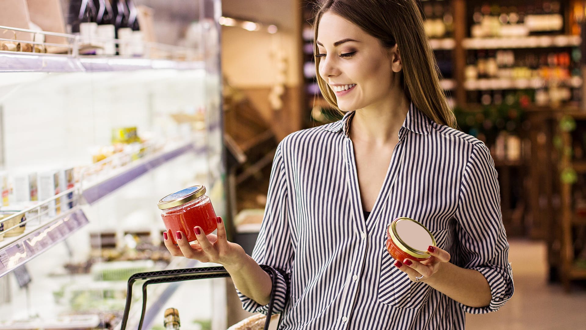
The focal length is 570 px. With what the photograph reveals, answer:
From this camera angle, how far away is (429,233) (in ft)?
3.61

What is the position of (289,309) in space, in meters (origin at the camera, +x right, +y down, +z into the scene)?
(-0.01, 0.35, 1.40)

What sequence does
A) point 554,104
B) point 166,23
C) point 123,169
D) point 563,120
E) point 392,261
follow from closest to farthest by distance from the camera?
point 392,261 < point 123,169 < point 166,23 < point 563,120 < point 554,104

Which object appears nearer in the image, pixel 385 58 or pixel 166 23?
pixel 385 58

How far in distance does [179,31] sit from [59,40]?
6.29ft

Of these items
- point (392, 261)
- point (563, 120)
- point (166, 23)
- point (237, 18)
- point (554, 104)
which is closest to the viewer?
point (392, 261)

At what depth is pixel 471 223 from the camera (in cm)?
130

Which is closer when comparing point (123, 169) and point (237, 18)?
point (123, 169)

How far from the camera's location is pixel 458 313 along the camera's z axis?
1.39m

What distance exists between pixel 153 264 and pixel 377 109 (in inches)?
57.0

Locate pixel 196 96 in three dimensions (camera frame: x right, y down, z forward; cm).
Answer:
(-61, -43, 362)

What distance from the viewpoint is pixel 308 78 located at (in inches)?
313

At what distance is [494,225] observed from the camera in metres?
1.30

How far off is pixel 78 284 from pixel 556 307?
149 inches

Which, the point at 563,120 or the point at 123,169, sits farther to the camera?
the point at 563,120

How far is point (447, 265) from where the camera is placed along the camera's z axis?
1.21 metres

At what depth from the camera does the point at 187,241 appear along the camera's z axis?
1.07 metres

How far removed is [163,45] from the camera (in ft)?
8.67

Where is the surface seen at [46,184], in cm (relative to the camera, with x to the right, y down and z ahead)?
(-64, 5, 150)

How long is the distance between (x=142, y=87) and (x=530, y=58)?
241 inches

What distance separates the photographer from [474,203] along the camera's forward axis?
1.29m

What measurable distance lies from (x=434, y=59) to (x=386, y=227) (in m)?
0.46

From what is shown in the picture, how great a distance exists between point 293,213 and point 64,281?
126 cm
